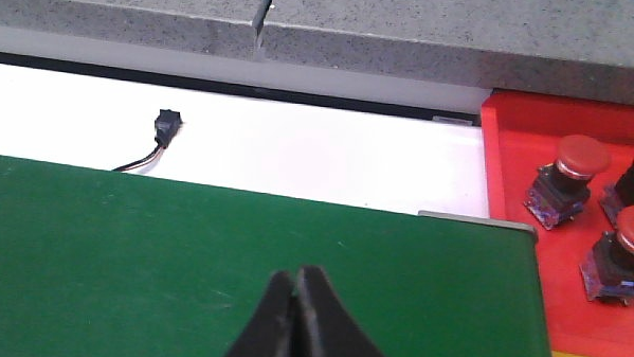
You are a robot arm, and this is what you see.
To bring the tool in line with the red tray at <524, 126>, nudge it right.
The small black connector at <166, 124> lies to the gripper's left.
For the fingertips to be even with the small black connector at <166, 124>, the arm must advance 37.8 cm.
